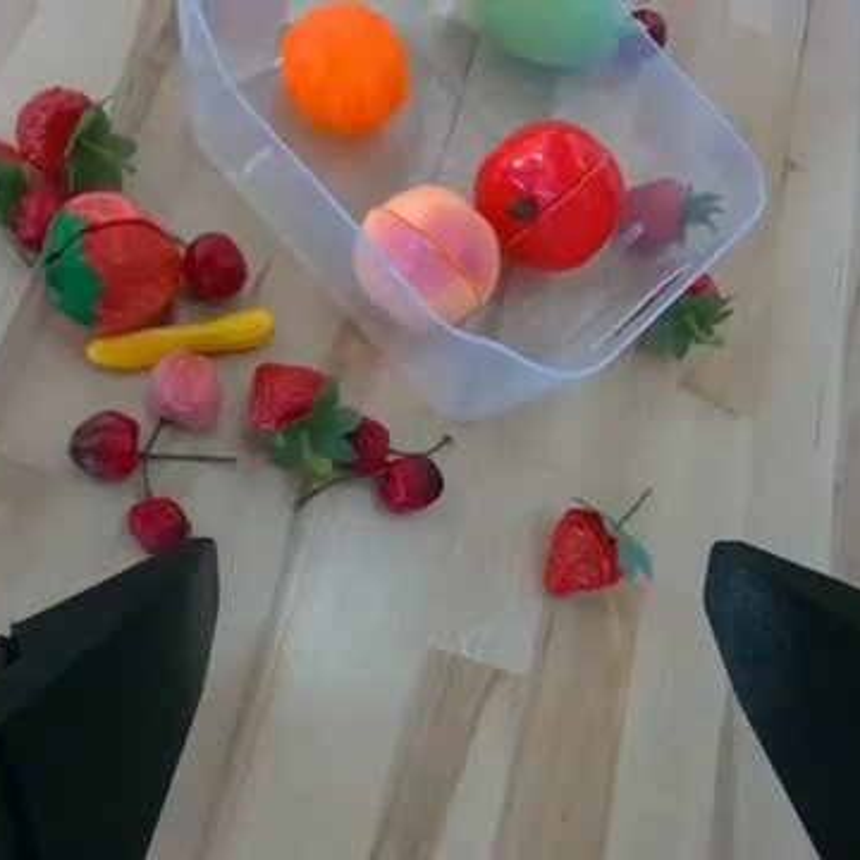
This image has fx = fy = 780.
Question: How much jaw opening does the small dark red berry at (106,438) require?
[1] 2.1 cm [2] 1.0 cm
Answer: 1

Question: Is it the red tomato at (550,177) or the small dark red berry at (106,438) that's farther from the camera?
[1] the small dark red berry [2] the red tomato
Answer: 2

